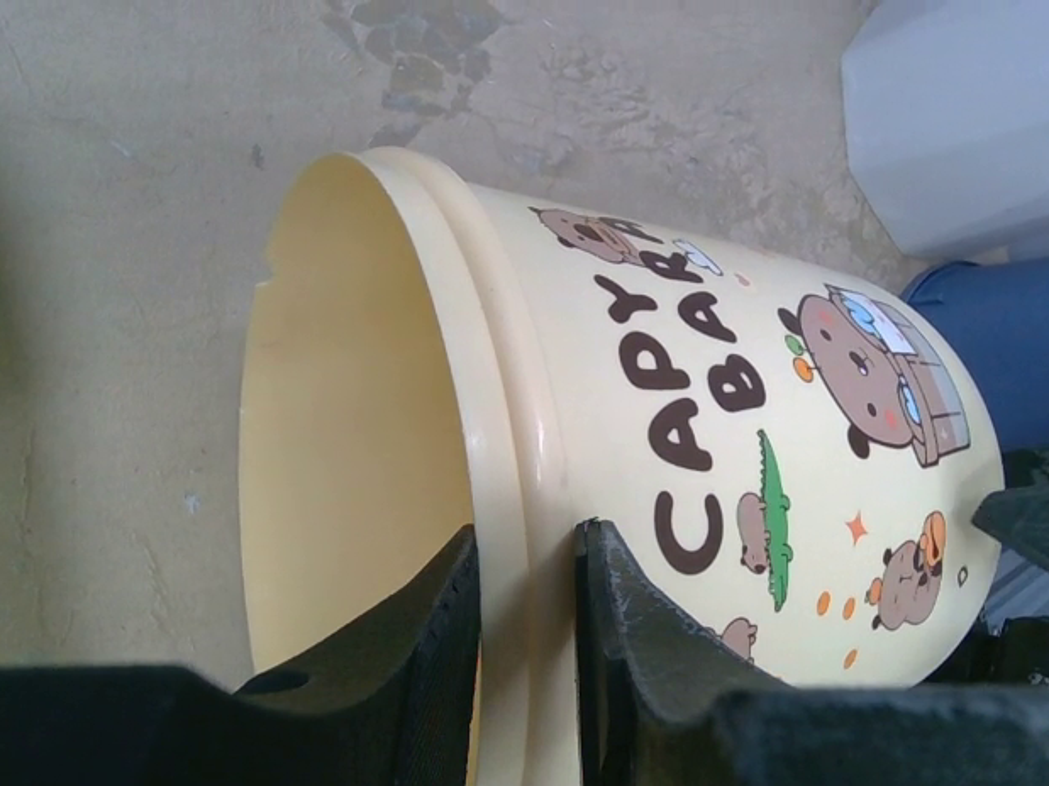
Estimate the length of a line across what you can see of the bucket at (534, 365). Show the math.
Actual span: about 27.6 cm
Opposite edges: (242, 423), (968, 628)
Span in pixels = sqrt((968 - 242)^2 + (628 - 423)^2) = 754 px
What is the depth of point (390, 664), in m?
0.08
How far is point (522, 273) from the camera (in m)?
0.16
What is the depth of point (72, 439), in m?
0.29
